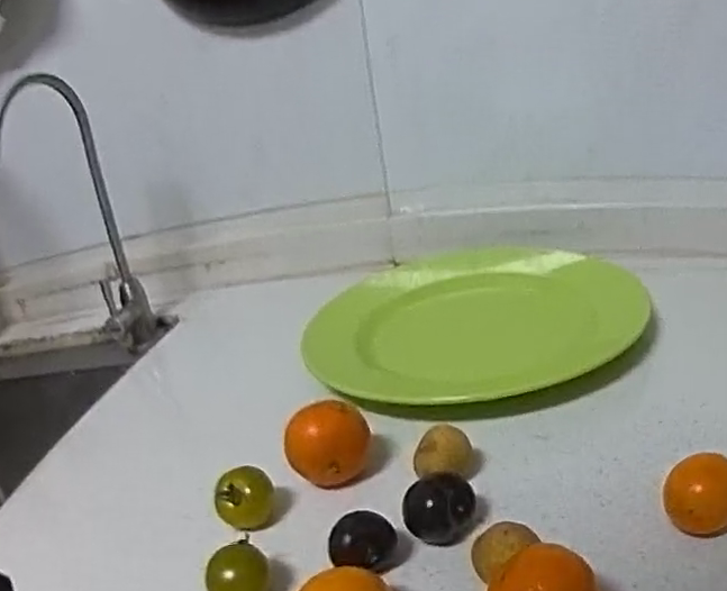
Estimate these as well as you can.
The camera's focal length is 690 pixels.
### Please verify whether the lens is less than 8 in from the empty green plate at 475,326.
no

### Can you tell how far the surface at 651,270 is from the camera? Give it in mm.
497 mm

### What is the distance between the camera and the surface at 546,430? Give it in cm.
33.0 cm

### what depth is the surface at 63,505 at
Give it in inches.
14.6 in

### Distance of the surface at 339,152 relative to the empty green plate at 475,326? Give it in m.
0.226 m

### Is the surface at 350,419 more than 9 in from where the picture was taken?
yes

